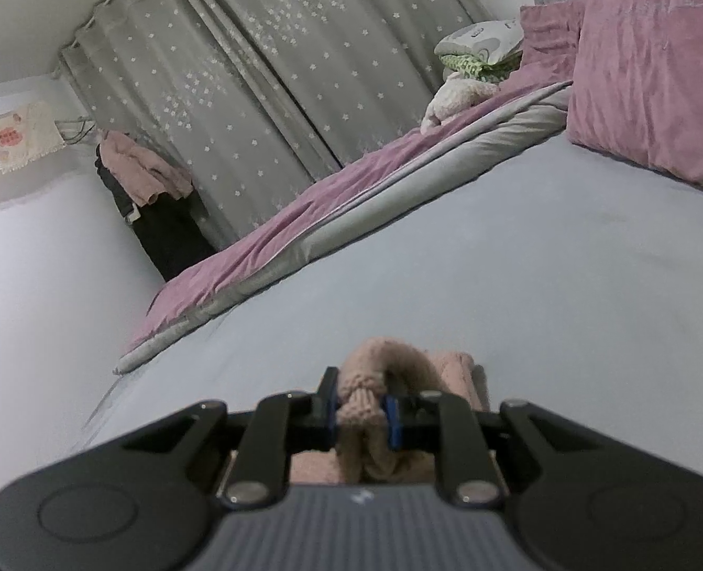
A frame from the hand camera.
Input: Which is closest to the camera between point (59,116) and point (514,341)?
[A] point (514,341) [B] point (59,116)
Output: A
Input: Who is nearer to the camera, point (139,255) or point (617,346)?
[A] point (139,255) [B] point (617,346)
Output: B
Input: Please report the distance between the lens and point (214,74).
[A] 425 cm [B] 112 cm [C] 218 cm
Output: C
